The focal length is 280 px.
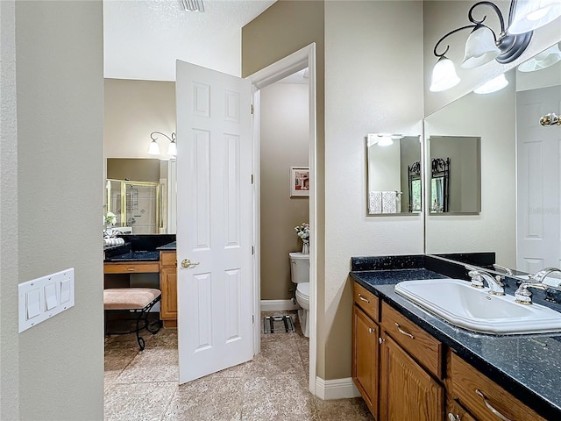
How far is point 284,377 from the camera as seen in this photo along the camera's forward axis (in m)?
2.07

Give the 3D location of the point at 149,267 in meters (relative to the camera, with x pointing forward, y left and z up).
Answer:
(2.86, 1.33, -0.58)

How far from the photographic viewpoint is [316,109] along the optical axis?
1.89 m

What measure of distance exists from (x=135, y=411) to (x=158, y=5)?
281 centimetres

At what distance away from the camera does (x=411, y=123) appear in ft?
6.40

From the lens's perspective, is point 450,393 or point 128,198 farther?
point 128,198

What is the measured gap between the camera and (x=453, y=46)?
1.69m

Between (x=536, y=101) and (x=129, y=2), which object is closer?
(x=536, y=101)

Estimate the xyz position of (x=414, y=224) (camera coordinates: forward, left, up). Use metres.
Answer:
(1.96, -0.93, -0.10)

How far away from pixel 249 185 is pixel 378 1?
1.56 m

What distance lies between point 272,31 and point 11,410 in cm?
245

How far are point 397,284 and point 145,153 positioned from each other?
3121 millimetres

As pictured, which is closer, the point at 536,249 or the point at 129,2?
the point at 536,249

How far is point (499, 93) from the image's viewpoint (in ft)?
4.63

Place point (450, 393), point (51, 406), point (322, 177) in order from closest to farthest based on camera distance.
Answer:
point (51, 406), point (450, 393), point (322, 177)

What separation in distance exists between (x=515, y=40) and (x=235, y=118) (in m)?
1.73

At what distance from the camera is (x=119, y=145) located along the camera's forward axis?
11.0 feet

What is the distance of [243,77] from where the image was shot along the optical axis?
7.78ft

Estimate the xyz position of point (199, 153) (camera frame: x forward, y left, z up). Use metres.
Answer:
(2.06, 0.59, 0.41)

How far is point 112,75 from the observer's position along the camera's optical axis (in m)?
3.25

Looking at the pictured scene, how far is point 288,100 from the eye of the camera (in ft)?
11.3

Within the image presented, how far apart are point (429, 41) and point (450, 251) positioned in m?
1.40

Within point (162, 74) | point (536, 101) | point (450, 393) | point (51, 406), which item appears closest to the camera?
point (51, 406)
